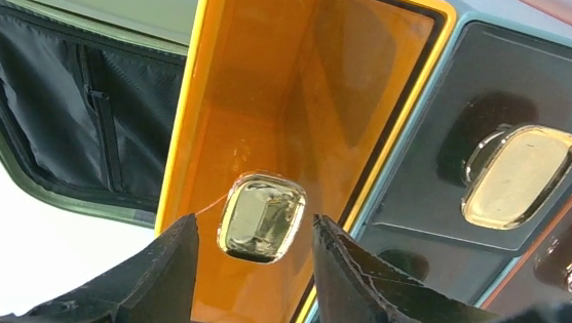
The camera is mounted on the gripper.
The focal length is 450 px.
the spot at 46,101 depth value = 19.8 inches
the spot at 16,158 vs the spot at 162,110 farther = the spot at 16,158
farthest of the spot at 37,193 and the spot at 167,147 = the spot at 37,193
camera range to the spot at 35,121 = 20.9 inches
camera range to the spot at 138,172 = 23.9 inches
